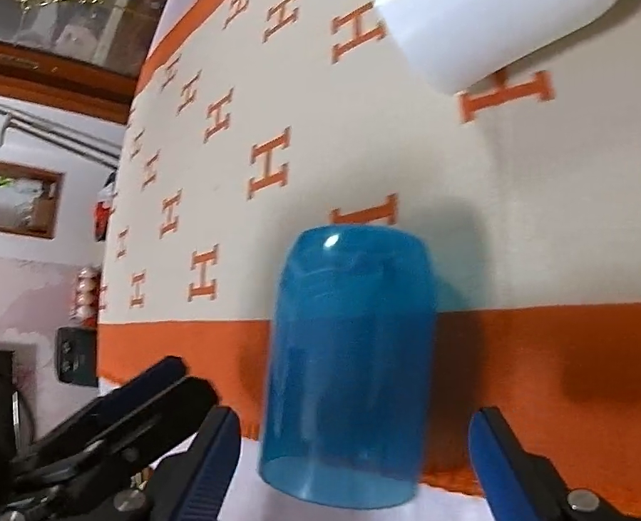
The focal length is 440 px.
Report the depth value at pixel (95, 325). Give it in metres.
I'd estimate 1.382 metres.
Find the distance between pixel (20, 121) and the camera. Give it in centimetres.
118.6 centimetres or so.
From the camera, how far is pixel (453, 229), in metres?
The camera is 0.180 metres from pixel (453, 229).
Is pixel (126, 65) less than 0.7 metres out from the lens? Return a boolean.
false
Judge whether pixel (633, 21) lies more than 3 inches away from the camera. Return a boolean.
true
